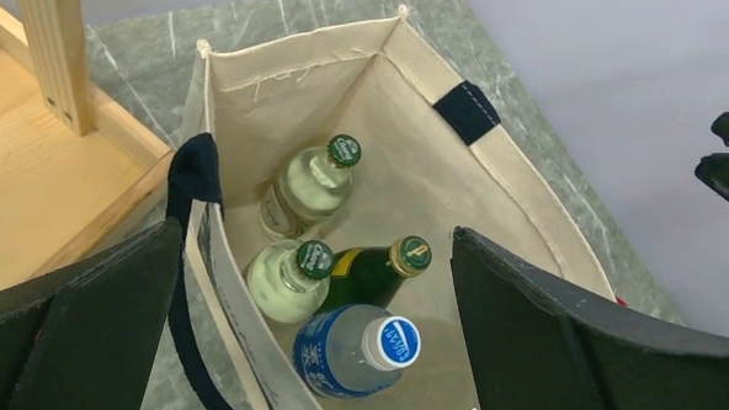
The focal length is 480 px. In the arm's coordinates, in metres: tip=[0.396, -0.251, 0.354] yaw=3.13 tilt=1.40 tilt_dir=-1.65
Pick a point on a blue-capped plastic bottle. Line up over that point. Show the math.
Blue-capped plastic bottle: pixel (352, 350)
Going straight down, the gripper lands at: (249, 300)
Offset right in the image: about 0.082 m
Offset up in the image: about -0.005 m
Image right, in the arm's axes = (cos(yaw), sin(yaw)) = (cos(3.13), sin(3.13)) = (-1.000, 0.012)
Image up, in the arm's axes = (-sin(yaw), cos(yaw)) = (-0.012, -1.000)
Move = offset right * image right + offset up * image up = 0.082 * (-1.000, 0.012) + (-0.005) * (-0.012, -1.000) = (-0.082, 0.006) m
New position = tip + move = (0.396, -0.251) + (-0.082, 0.006) = (0.314, -0.245) m
Length of the move = sqrt((-0.082)^2 + 0.006^2) = 0.082 m
Already lined up (within 0.02 m)? 0.082 >= 0.02, so no
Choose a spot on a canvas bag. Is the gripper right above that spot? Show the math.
Canvas bag: pixel (442, 168)
Going straight down, the gripper lands at: (249, 300)
Offset right in the image: about 0.142 m
Offset up in the image: about 0.123 m
Image right, in the arm's axes = (cos(yaw), sin(yaw)) = (cos(3.13), sin(3.13)) = (-1.000, 0.012)
Image up, in the arm's axes = (-sin(yaw), cos(yaw)) = (-0.012, -1.000)
Move = offset right * image right + offset up * image up = 0.142 * (-1.000, 0.012) + 0.123 * (-0.012, -1.000) = (-0.143, -0.121) m
New position = tip + move = (0.396, -0.251) + (-0.143, -0.121) = (0.253, -0.372) m
Length of the move = sqrt((-0.143)^2 + (-0.121)^2) = 0.187 m
Lined up (within 0.02 m)? 0.187 >= 0.02, so no
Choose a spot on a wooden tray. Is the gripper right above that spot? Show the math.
Wooden tray: pixel (52, 171)
Going straight down, the gripper lands at: (249, 300)
Offset right in the image: about -0.146 m
Offset up in the image: about 0.158 m
Image right, in the arm's axes = (cos(yaw), sin(yaw)) = (cos(3.13), sin(3.13)) = (-1.000, 0.012)
Image up, in the arm's axes = (-sin(yaw), cos(yaw)) = (-0.012, -1.000)
Move = offset right * image right + offset up * image up = -0.146 * (-1.000, 0.012) + 0.158 * (-0.012, -1.000) = (0.144, -0.160) m
New position = tip + move = (0.396, -0.251) + (0.144, -0.160) = (0.540, -0.411) m
Length of the move = sqrt(0.144^2 + (-0.160)^2) = 0.215 m
Lined up (within 0.02 m)? 0.215 >= 0.02, so no
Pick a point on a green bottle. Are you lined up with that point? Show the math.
Green bottle: pixel (368, 276)
Going straight down, the gripper lands at: (249, 300)
Offset right in the image: about 0.114 m
Offset up in the image: about 0.058 m
Image right, in the arm's axes = (cos(yaw), sin(yaw)) = (cos(3.13), sin(3.13)) = (-1.000, 0.012)
Image up, in the arm's axes = (-sin(yaw), cos(yaw)) = (-0.012, -1.000)
Move = offset right * image right + offset up * image up = 0.114 * (-1.000, 0.012) + 0.058 * (-0.012, -1.000) = (-0.115, -0.057) m
New position = tip + move = (0.396, -0.251) + (-0.115, -0.057) = (0.281, -0.308) m
Length of the move = sqrt((-0.115)^2 + (-0.057)^2) = 0.128 m
Lined up (within 0.02 m)? 0.128 >= 0.02, so no
